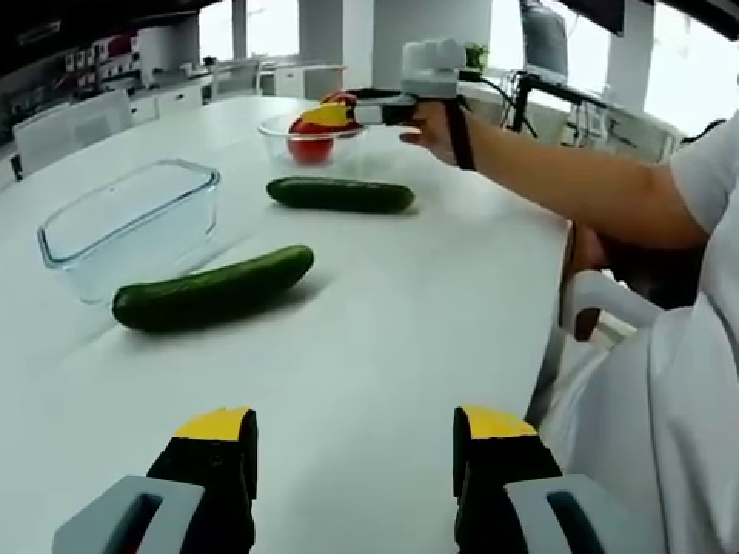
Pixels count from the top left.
From the look of it, the point at 316,385 is 18.6 centimeters from the camera.
Checking the point at 342,459 against the point at 494,34, the farther from the camera turns out to be the point at 494,34.
Measured from the camera, the point at 422,25 is 350.2 centimeters away.
The point at 424,120 is at a depth of 35.1 centimeters.
Comparing the point at 342,22 and the point at 393,200, the smaller distance from the camera belongs to the point at 393,200.
The 3D distance between the point at 494,34 and the point at 342,22 comes to 201.2 centimeters.
The actual distance between the point at 424,120 and the point at 316,385 is close to 31.4 centimeters.
